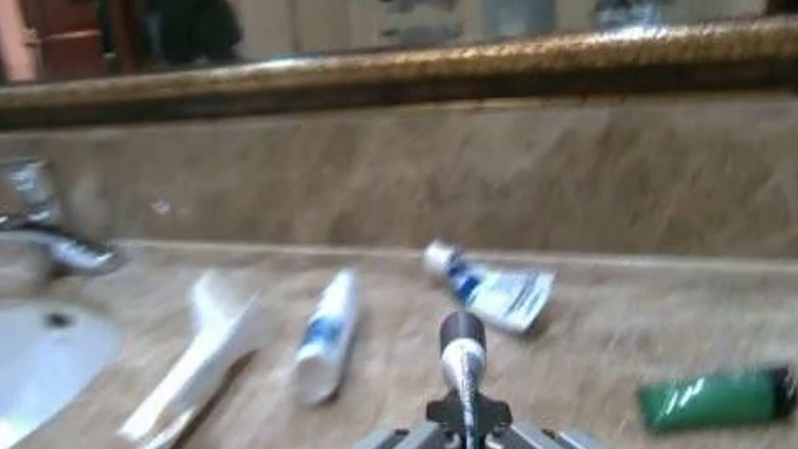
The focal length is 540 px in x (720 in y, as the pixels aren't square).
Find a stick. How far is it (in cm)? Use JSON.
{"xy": [196, 371], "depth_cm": 41.9}
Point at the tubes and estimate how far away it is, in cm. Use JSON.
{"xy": [325, 333], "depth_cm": 44.1}
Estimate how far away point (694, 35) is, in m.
0.483
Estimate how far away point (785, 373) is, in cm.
36.8
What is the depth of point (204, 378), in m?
0.428
